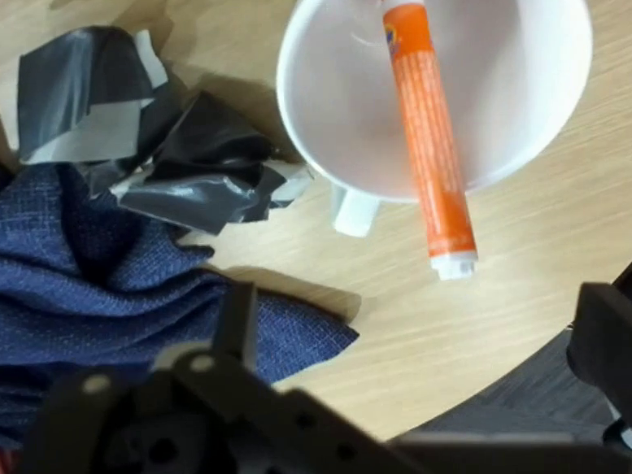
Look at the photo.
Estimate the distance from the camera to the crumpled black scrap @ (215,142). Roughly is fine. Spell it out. Twenty-nine centimetres
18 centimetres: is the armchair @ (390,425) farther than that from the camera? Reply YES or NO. Not found
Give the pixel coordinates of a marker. (427,122)
